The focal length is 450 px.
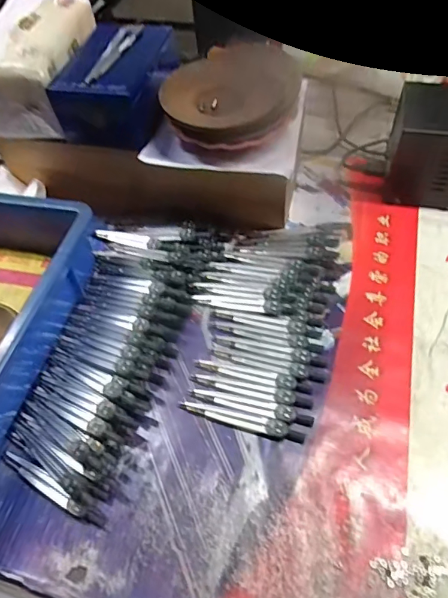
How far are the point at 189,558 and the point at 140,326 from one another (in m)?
0.199

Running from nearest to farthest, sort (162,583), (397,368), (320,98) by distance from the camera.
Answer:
(162,583) < (397,368) < (320,98)

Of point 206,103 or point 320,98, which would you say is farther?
point 320,98

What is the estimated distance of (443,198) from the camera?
506mm

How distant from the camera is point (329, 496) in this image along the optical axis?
0.356 metres

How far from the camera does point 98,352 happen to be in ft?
1.406

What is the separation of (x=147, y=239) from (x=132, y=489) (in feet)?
0.863

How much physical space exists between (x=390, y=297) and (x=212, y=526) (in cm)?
27.6

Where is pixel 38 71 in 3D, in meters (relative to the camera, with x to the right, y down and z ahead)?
(-0.177, -0.217, 0.429)

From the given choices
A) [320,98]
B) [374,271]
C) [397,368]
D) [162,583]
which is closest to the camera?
[162,583]

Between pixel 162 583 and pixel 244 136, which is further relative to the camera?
pixel 244 136

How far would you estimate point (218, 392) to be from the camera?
41.2 cm

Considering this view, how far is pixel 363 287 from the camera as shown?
0.469m

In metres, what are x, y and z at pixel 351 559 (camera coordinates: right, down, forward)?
(0.094, 0.191, 0.329)

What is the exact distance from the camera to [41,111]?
18.03 inches

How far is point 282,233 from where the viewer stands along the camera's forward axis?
50.6cm

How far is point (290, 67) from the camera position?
0.452 m

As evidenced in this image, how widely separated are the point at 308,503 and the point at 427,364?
169mm

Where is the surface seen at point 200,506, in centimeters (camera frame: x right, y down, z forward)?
(-1.9, 16.5, 35.7)

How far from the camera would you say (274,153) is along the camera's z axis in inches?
17.67

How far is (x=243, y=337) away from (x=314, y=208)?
198 millimetres

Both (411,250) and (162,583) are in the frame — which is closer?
(162,583)

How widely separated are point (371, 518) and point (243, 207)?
1.061 ft
